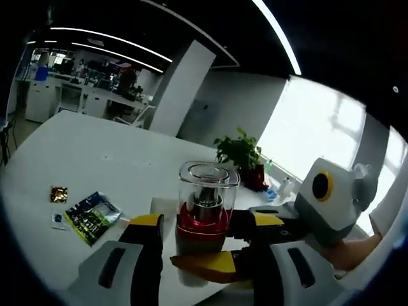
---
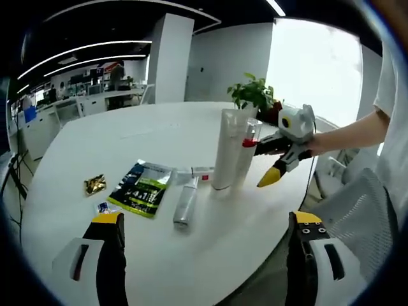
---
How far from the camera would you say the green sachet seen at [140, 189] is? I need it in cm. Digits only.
26.7
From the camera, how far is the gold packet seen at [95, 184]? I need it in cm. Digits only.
24.1
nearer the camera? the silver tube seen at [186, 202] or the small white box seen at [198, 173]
silver tube
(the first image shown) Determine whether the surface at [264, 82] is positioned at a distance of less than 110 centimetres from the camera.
No
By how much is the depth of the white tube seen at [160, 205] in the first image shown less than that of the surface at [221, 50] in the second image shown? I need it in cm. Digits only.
227.6
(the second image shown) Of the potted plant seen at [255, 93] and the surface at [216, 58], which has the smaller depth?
potted plant seen at [255, 93]
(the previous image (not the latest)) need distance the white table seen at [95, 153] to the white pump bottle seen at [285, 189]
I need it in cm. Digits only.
152.8
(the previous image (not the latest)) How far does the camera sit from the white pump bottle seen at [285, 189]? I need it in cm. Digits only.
117.8
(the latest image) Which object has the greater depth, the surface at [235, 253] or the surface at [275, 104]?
surface at [275, 104]
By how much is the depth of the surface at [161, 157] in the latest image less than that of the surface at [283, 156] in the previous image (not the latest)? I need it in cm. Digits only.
172.6
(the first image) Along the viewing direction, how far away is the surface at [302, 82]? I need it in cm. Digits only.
188.7
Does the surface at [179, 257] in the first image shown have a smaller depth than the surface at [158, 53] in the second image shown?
Yes
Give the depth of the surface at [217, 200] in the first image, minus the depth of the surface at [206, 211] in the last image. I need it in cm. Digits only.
-17.2
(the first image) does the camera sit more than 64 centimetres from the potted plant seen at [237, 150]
Yes
